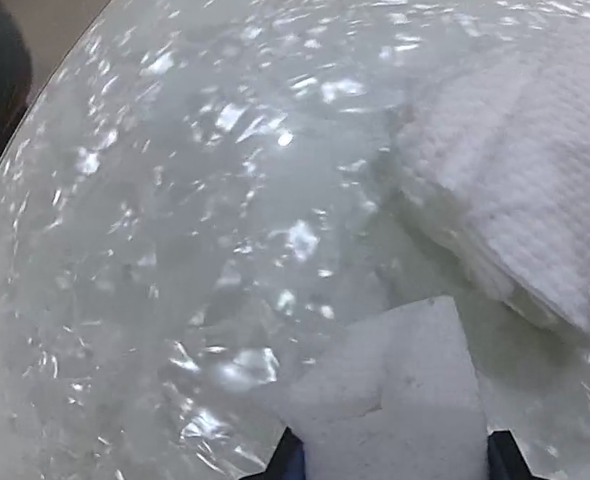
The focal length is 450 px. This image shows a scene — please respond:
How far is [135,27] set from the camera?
0.24 metres

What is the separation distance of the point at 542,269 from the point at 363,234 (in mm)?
66

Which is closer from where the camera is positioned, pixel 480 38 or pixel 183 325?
pixel 183 325

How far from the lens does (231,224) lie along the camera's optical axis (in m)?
0.17

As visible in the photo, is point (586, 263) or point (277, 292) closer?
point (586, 263)

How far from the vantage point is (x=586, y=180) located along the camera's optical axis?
0.13 m

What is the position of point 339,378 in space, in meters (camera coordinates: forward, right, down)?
(0.121, 0.012, 0.039)

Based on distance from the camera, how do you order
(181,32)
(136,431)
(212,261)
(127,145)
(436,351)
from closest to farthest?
1. (436,351)
2. (136,431)
3. (212,261)
4. (127,145)
5. (181,32)

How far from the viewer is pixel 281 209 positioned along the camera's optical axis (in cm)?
17.1

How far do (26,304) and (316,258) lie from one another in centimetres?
12.6

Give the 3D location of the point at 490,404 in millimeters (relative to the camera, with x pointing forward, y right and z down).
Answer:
(131, 64, 54)

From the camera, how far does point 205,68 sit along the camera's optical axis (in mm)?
212

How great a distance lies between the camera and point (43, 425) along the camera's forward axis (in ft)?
0.47

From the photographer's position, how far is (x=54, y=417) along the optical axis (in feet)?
0.47

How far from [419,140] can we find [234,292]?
0.08 m

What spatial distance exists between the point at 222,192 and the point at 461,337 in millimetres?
107

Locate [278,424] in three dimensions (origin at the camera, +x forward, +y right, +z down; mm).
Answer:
(136, -7, 59)

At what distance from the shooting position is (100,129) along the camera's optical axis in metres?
0.20

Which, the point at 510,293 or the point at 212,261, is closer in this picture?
the point at 510,293

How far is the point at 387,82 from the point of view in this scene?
19.7 centimetres

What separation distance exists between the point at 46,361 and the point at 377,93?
180mm

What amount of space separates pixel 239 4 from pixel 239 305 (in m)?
0.18

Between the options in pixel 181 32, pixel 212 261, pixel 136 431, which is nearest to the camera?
pixel 136 431
